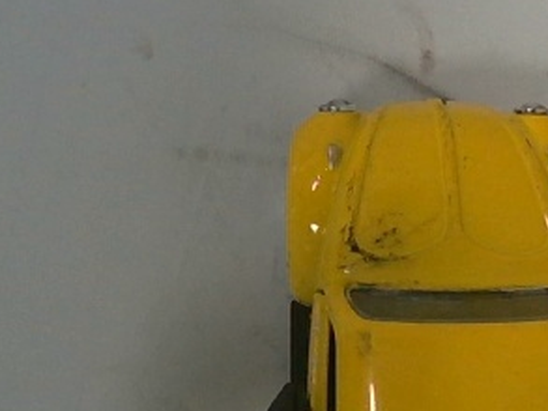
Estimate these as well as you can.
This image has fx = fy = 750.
Q1. How far away from the viewer does the spot at pixel (14, 260) sit in cm? A rough figure will do. Format: JSON
A1. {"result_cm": 13}

Q2. Using depth, how far is the spot at pixel (339, 42) from the spot at pixel (449, 376) in cm? A rough figure will do. Format: JSON
A2. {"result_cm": 8}

Q3. I want to know how far the spot at pixel (477, 86) is from the camera. Use cm. A rough figure will do. Format: JSON
A3. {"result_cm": 14}

Q4. For this image, determine the depth of the toy @ (457, 391). Use cm. A rough figure will do. Format: JSON
A4. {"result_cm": 8}

Q5. Is it the spot at pixel (453, 305) or the spot at pixel (339, 42) that's farther from the camera? Format: JSON
A5. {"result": "spot at pixel (339, 42)"}

